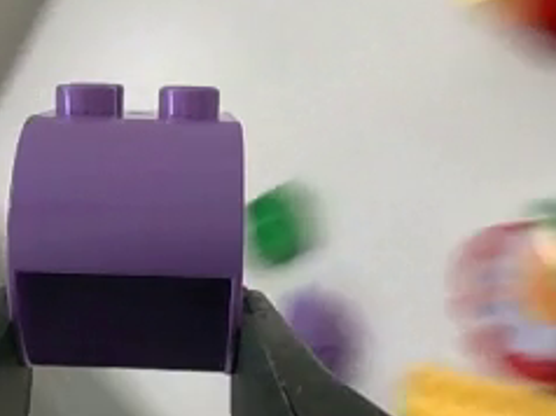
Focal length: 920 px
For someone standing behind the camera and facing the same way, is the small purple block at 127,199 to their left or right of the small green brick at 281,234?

left

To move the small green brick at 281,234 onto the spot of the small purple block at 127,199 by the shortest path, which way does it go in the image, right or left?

left

